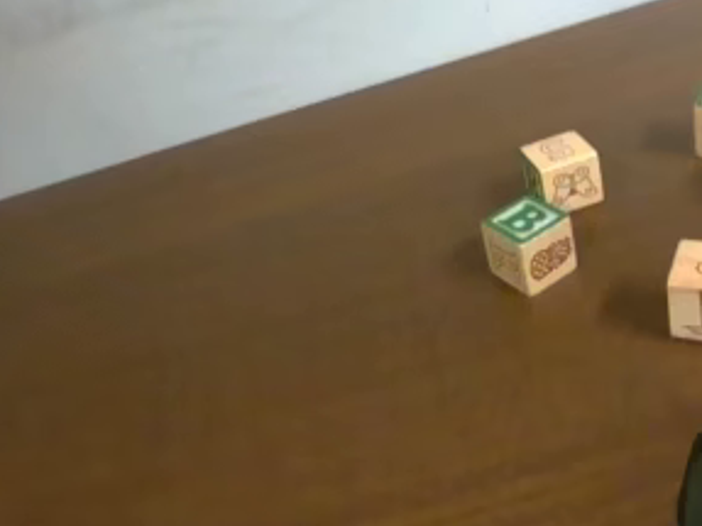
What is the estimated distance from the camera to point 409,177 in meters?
0.492

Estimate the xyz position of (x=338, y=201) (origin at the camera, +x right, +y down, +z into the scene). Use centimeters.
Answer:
(-0.8, -3.9, 49.3)

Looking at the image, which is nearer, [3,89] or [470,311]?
[470,311]

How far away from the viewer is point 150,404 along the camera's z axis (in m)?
0.385

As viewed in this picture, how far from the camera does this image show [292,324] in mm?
408

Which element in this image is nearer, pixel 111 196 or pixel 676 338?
pixel 676 338

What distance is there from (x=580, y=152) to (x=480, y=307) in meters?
0.097

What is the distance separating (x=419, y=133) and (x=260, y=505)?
296mm

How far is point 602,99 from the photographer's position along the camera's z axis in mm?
508

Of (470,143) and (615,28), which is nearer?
(470,143)

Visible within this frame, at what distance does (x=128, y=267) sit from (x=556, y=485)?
304 millimetres

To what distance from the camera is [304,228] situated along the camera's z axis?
477mm

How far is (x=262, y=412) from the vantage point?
0.362 m

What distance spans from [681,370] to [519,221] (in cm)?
9.5

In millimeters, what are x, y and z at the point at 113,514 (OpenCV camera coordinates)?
(-100, 105, 335)

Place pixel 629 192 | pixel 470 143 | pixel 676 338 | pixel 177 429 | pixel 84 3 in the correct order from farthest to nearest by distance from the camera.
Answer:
pixel 84 3 → pixel 470 143 → pixel 629 192 → pixel 177 429 → pixel 676 338

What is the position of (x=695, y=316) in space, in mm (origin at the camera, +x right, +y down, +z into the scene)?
(134, 20, 320)

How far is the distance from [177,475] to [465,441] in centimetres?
12.3

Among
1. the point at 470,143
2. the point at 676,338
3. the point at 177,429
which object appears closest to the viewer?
the point at 676,338

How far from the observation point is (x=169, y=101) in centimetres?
61.0

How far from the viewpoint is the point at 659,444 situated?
0.977 ft

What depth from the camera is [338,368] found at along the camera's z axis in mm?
372

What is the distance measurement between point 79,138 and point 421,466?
1.402 ft
